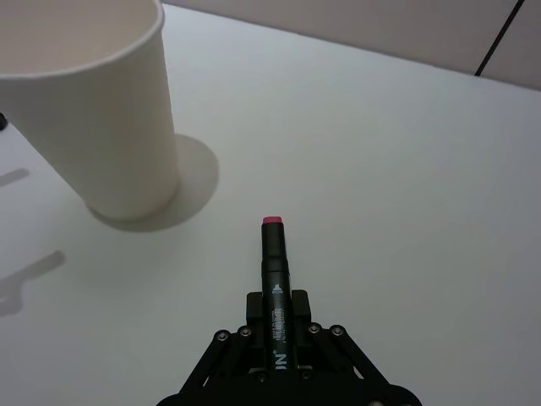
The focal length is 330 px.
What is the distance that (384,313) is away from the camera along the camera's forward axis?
0.19 meters

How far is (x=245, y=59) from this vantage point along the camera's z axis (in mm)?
338

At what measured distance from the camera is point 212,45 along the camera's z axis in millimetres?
355

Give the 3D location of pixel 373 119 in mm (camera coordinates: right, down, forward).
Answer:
(89, -72, 284)

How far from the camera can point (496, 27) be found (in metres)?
0.29

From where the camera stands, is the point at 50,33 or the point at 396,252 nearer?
the point at 50,33

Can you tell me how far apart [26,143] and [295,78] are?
9.16 inches

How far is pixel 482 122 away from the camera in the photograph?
287 mm

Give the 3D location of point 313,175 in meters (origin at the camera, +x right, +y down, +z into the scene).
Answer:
(0.033, -0.021, 0.247)

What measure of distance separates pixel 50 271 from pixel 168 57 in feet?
0.79

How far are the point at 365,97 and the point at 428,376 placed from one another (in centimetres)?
22.7

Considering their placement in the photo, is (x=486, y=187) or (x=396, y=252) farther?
(x=486, y=187)

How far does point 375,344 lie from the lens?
18.3cm

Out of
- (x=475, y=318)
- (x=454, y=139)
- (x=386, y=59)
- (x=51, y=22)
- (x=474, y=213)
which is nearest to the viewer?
(x=51, y=22)

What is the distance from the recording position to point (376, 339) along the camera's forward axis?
0.18m

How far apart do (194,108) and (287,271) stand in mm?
179

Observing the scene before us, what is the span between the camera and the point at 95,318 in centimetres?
18.0

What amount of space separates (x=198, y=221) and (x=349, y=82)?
201 millimetres

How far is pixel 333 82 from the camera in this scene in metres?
0.32

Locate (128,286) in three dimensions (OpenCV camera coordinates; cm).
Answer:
(-8.1, 4.8, 19.2)

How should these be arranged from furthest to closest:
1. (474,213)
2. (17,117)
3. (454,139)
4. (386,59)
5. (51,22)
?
1. (386,59)
2. (454,139)
3. (474,213)
4. (51,22)
5. (17,117)

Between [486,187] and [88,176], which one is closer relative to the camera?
[88,176]

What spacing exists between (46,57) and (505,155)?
32.2cm
